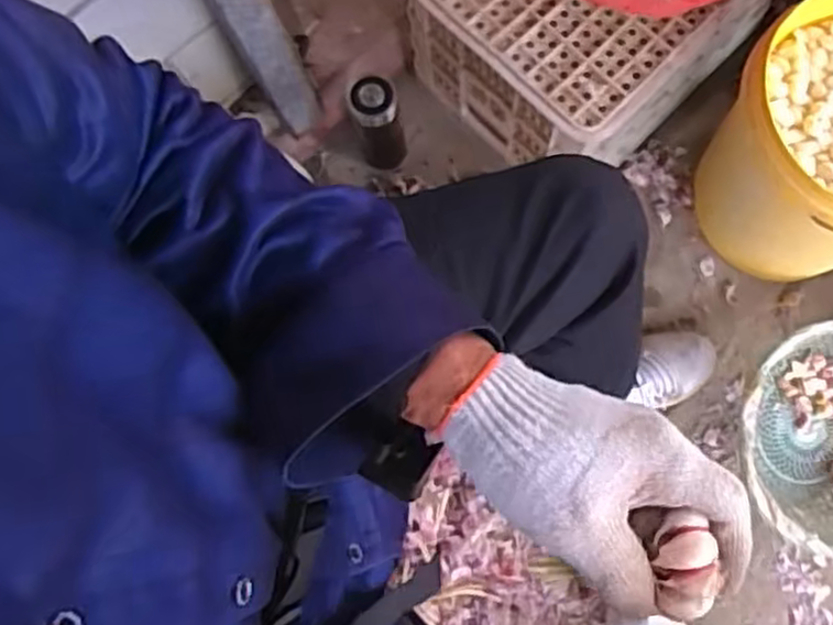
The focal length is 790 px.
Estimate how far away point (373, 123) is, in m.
1.219
